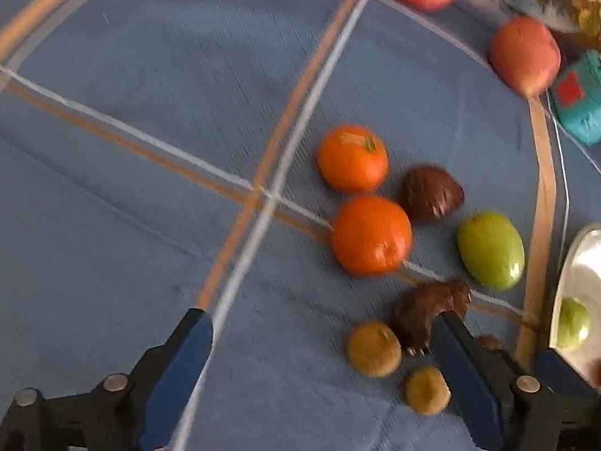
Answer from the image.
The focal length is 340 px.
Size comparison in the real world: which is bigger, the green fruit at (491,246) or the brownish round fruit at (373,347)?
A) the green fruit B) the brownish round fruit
A)
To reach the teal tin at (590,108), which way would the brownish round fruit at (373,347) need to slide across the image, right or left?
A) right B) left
A)
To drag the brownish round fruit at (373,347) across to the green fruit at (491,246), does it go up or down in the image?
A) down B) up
B)
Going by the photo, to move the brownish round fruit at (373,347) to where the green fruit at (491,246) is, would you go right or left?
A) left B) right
B)
